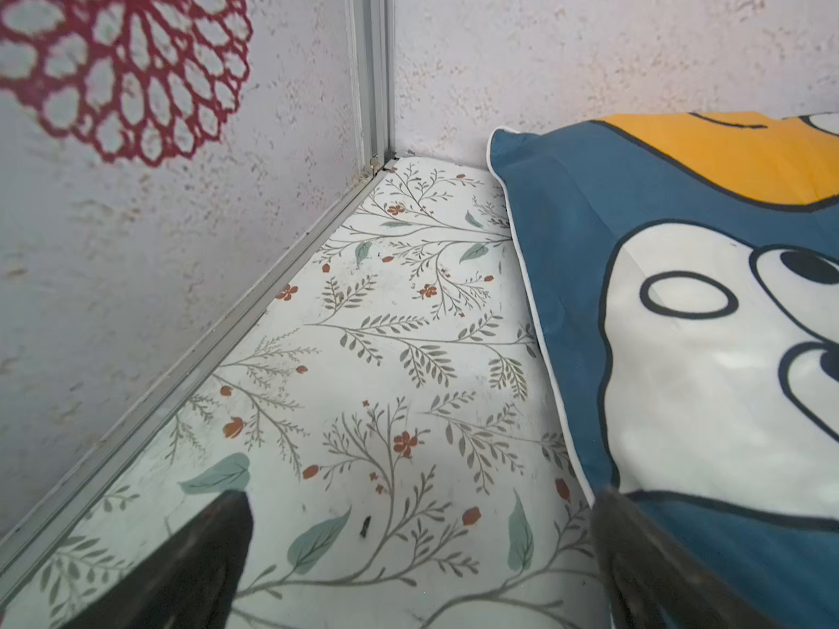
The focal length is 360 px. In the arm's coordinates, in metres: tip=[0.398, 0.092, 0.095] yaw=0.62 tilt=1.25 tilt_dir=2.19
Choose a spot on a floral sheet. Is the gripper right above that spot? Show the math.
Floral sheet: pixel (377, 417)
Spot straight below the gripper: (439, 581)
Offset right in the image ~ -0.038 m
Offset up in the image ~ 0.075 m
Image right, in the arm's axes = (cos(yaw), sin(yaw)) = (cos(0.62), sin(0.62)) = (0.814, 0.581)
Image up, in the arm's axes = (-sin(yaw), cos(yaw)) = (-0.581, 0.814)
Move = offset right * image right + offset up * image up = -0.038 * (0.814, 0.581) + 0.075 * (-0.581, 0.814) = (-0.075, 0.039) m
Goal = tip + move = (0.398, 0.092) + (-0.075, 0.039) = (0.323, 0.131) m
Length of the move = sqrt((-0.075)**2 + 0.039**2) = 0.085 m
Lined up (within 0.02 m)? 0.085 >= 0.02, so no
